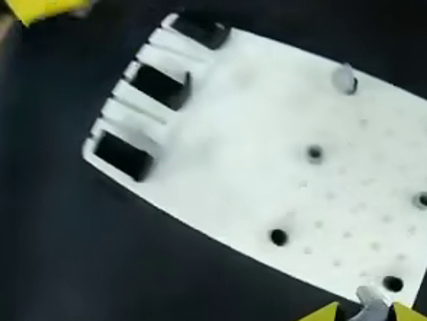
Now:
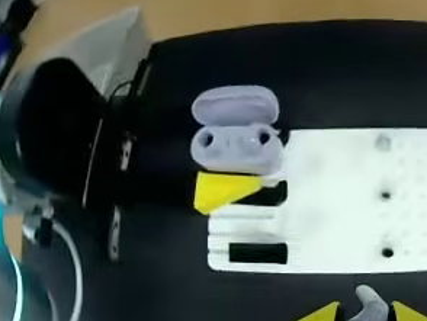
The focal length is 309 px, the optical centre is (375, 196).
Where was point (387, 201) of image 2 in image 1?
[314, 165]
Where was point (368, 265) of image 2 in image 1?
[244, 241]
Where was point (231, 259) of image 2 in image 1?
[95, 150]
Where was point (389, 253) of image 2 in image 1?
[282, 240]
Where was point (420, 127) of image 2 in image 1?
[410, 92]
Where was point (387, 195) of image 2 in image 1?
[317, 156]
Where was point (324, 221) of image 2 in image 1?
[218, 155]
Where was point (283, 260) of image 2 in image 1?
[137, 176]
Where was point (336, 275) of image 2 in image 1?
[198, 232]
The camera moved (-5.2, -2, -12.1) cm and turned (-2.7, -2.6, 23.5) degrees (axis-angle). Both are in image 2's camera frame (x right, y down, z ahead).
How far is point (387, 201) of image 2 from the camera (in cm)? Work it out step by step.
Match in image 1: (314, 165)
Lens distortion: small
Without the rotation = (314, 165) rotated by (2.7, 2.6, -23.5) degrees = (318, 175)
Disparity in x = 318 − 387 = -69 px
Pixels from centre = 318 − 375 = -57 px
Depth = (focal length × move right − pixels from centre × move ahead) ÷ disparity = (309 × (-5.2) − (-57) × (-12.1)) ÷ (-69) = (-1606.8 − 689.7) ÷ (-69) = -2296.5 ÷ (-69) = 33.3 cm
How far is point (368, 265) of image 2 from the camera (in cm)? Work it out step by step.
Match in image 1: (244, 241)
Lens distortion: too large to triangulate
Estimated depth ≈ 31.5 cm
